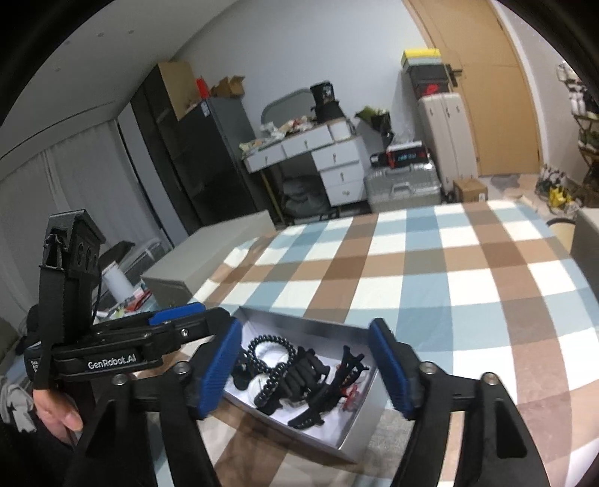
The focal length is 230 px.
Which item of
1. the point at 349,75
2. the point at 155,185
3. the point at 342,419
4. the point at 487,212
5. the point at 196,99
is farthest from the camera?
the point at 155,185

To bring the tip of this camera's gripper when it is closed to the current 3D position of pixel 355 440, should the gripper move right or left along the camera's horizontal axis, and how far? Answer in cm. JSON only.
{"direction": "right", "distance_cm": 3.1}

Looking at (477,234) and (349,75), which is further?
(349,75)

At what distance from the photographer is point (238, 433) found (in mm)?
178

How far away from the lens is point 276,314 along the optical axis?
227 mm

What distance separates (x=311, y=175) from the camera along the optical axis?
78.66 inches

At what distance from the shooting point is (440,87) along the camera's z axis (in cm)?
101.2

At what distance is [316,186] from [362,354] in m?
1.90

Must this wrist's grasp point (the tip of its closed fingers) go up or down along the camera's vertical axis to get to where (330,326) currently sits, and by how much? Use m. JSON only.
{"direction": "down", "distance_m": 0.020}

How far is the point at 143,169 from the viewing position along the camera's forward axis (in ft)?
7.76

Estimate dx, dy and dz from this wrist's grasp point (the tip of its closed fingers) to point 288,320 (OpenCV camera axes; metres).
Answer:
(-0.019, 0.022, 0.092)

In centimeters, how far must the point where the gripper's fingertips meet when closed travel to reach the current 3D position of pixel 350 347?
8.3

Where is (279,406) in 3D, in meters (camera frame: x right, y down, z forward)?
(-0.026, 0.144, 0.194)

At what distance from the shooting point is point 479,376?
5.55 inches

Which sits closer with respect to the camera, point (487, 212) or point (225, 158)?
point (487, 212)

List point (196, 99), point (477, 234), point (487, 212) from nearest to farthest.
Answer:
point (477, 234)
point (487, 212)
point (196, 99)

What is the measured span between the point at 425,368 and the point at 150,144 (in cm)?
319.3

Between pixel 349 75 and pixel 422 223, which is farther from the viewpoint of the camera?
pixel 349 75

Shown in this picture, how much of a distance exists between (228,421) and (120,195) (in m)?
3.53

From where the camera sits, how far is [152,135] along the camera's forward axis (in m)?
2.03

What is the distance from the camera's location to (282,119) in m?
1.85

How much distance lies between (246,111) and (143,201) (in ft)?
6.62

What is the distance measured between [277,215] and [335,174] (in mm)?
783

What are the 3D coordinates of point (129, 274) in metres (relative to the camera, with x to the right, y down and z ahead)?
(-1.274, 0.097, 1.307)

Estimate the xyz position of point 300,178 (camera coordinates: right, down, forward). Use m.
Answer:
(-0.051, -0.737, 1.999)

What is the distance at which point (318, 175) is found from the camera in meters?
2.04

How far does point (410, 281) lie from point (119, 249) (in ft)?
8.37
